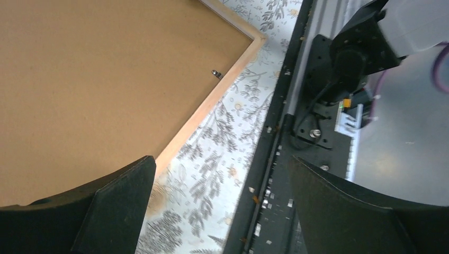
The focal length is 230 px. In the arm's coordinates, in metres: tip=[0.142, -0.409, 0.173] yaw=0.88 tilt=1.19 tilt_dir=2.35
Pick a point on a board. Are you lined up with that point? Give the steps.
Board: pixel (113, 90)
Where the gripper would land if lowered straight down: (195, 179)
Gap right in the image ≈ -0.114 m
Gap up in the image ≈ 0.111 m
Image right, in the arm's axes = (cos(yaw), sin(yaw)) = (cos(0.88), sin(0.88)) = (0.637, 0.771)
Image up, in the arm's axes = (-sin(yaw), cos(yaw)) = (-0.771, 0.637)
Move = gap right × image right + gap up × image up = -0.114 × (0.637, 0.771) + 0.111 × (-0.771, 0.637) = (-0.158, -0.017) m
Target = tip + move = (0.142, -0.409) + (-0.158, -0.017) = (-0.016, -0.426) m
Length of the move = √((-0.158)² + (-0.017)²) = 0.159 m
Lined up (within 0.02 m)? 0.159 ≥ 0.02, so no
